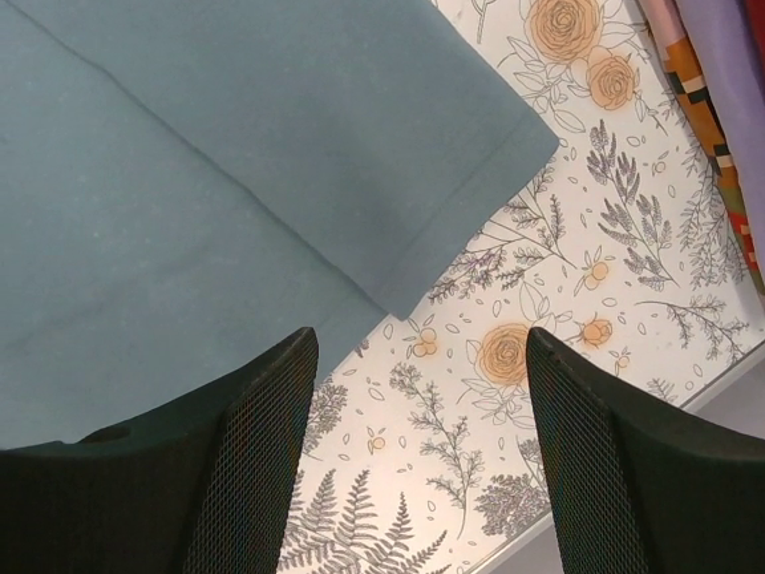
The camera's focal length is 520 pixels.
Question: Looking down the gripper's axis, how far ahead of the tips is the blue cloth at (246,138) in mm?
Answer: 125

Question: So is the blue cloth at (246,138) left of the fingers, or right of them?
Answer: left

